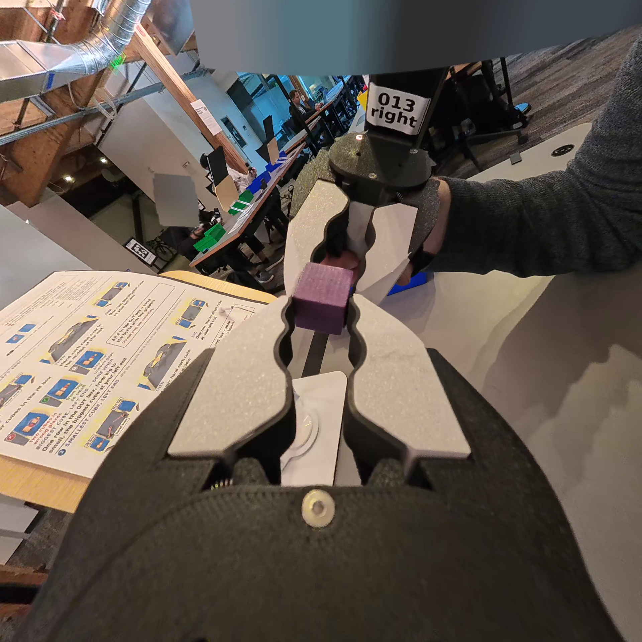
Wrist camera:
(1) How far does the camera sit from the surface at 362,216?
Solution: 20.2cm
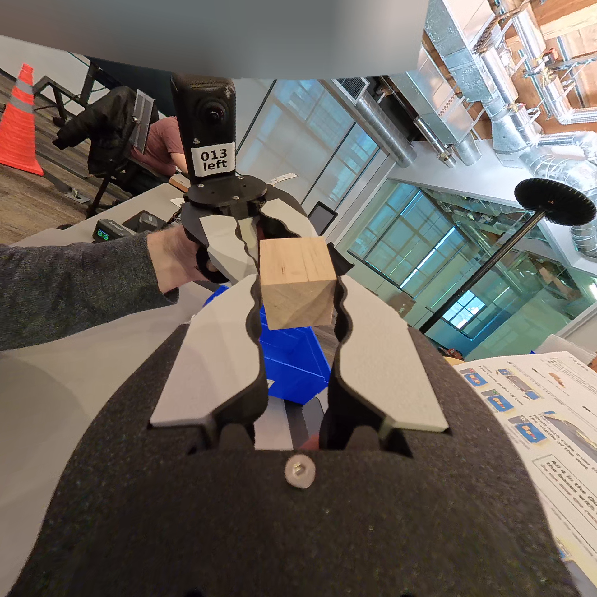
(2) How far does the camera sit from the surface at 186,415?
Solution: 6.2cm
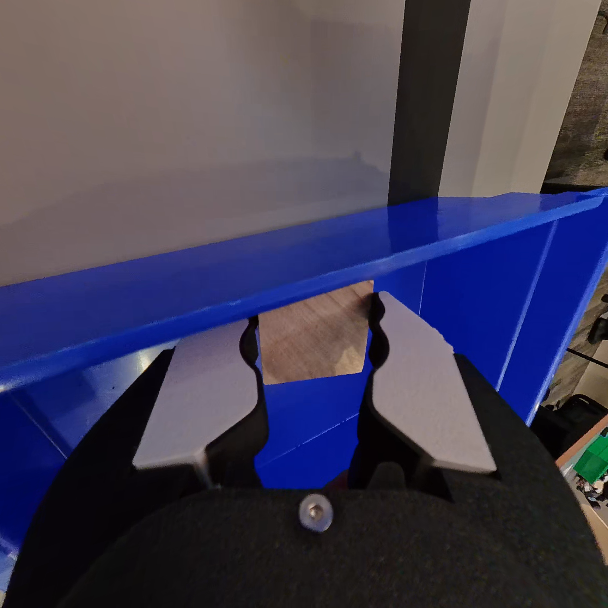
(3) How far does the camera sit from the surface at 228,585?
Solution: 4.0cm
